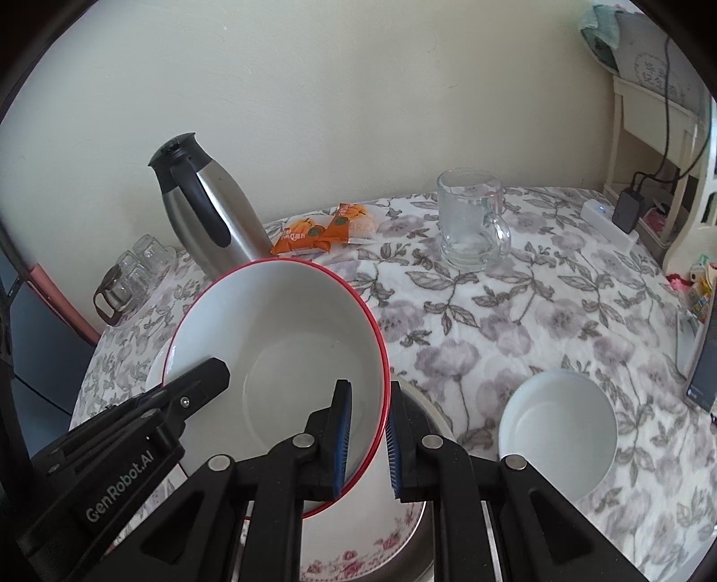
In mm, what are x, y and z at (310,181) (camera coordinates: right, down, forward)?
(-108, -274, 507)

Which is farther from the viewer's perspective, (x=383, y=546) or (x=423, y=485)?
(x=383, y=546)

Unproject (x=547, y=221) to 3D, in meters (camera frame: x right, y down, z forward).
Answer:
(0.306, -0.157, 0.364)

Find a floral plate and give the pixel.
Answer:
(359, 560)

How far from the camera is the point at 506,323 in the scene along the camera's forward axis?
283mm

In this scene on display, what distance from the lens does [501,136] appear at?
15.65 inches

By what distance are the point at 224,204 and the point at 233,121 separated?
23.5 cm

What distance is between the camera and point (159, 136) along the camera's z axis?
379 millimetres

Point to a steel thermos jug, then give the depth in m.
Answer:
(204, 211), 0.269 m

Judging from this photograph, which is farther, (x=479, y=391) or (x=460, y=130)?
(x=460, y=130)

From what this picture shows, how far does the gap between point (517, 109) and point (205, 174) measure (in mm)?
541

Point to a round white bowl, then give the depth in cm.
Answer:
(558, 432), 18.4 cm

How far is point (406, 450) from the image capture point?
0.250 ft

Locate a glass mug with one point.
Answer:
(471, 220)

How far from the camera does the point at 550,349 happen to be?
0.818ft

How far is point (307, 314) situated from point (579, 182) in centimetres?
66.4

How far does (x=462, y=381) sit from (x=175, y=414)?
247mm

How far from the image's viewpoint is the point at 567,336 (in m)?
0.249

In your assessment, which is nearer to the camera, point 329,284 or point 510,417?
point 329,284

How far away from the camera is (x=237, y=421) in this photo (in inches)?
5.54

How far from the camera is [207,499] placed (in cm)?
4.9
